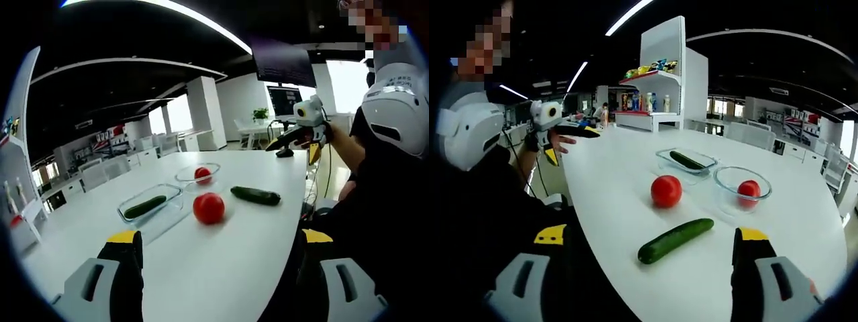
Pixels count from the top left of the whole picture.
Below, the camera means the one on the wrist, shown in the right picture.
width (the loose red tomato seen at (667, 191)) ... 7 centimetres
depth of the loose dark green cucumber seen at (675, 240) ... 20 centimetres
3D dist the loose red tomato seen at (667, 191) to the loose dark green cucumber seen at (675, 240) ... 12 centimetres
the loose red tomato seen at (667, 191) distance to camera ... 30 centimetres
